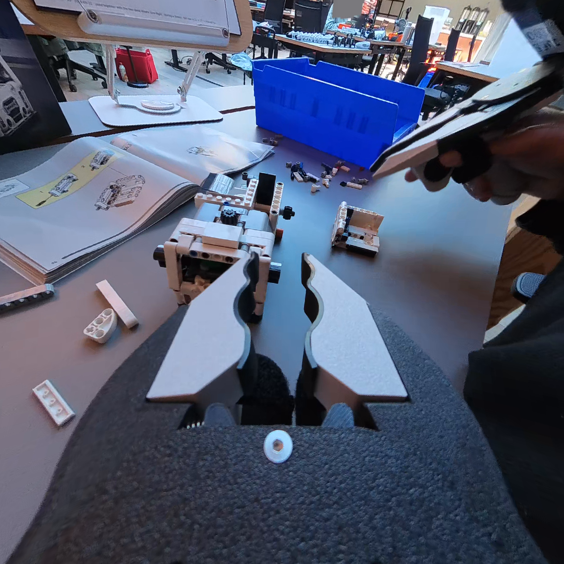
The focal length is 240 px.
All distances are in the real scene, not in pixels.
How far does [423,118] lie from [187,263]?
12.472ft

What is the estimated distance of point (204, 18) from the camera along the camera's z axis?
0.381 metres

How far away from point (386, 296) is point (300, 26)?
184.01 inches

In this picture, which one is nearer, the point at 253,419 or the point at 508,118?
the point at 253,419

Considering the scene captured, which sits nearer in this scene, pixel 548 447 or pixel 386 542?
pixel 386 542

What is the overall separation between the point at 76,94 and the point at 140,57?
98.6cm

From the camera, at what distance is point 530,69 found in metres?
0.218

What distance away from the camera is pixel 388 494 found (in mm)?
43

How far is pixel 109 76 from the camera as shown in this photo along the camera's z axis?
1.341 ft

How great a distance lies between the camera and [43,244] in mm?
216

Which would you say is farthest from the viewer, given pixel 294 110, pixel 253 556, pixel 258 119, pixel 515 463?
pixel 258 119

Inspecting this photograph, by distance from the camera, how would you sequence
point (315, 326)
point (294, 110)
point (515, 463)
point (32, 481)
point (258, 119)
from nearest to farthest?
point (315, 326)
point (32, 481)
point (515, 463)
point (294, 110)
point (258, 119)

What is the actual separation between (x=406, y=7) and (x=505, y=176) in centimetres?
737.6

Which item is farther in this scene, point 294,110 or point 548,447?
point 294,110

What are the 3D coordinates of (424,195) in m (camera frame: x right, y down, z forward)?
(0.238, -0.145, 0.396)

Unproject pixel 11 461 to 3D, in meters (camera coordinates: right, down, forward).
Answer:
(-0.144, 0.096, 0.126)

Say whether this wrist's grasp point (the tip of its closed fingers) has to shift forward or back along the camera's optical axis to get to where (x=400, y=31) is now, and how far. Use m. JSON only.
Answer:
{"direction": "forward", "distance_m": 3.526}

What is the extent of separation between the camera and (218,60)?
4.001m

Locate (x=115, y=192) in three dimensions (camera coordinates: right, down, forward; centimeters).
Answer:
(-19.0, -10.2, 27.0)

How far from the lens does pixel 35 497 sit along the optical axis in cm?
11.9

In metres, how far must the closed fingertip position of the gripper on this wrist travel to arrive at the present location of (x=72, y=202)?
0.264

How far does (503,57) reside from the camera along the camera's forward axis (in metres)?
2.581

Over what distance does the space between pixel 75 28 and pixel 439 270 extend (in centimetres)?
55.0

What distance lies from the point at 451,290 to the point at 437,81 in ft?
11.527

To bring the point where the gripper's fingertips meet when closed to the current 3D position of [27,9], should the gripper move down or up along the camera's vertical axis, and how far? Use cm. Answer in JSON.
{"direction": "up", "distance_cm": 30.6}

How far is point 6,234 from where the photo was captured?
218 millimetres

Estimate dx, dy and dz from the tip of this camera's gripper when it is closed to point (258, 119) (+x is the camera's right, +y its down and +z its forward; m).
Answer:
(-0.049, -0.324, 0.342)
